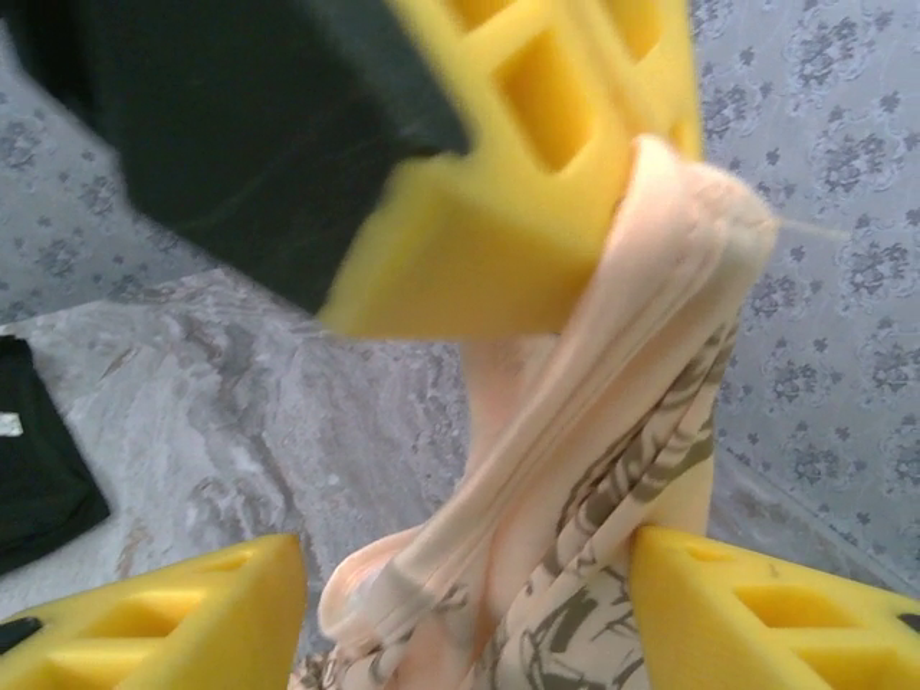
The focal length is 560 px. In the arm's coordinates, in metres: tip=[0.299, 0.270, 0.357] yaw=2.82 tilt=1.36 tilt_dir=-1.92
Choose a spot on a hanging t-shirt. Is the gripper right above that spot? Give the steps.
Hanging t-shirt: pixel (575, 575)
Going straight down, the gripper lands at: (468, 558)
Offset right in the picture ≈ 0.016 m
Offset up in the picture ≈ -0.005 m
Picture right, in the arm's axes = (cos(yaw), sin(yaw)) = (cos(2.82), sin(2.82)) = (-0.949, 0.316)
Picture up, in the arm's axes = (-sin(yaw), cos(yaw)) = (-0.316, -0.949)
Move = offset right * picture right + offset up * picture up = 0.016 * (-0.949, 0.316) + (-0.005) * (-0.316, -0.949) = (-0.014, 0.010) m
Target = tip + move = (0.299, 0.270) + (-0.014, 0.010) = (0.285, 0.280) m
Length of the move = sqrt((-0.014)^2 + 0.010^2) = 0.017 m
Lined up (within 0.02 m)? 0.017 < 0.02, so yes
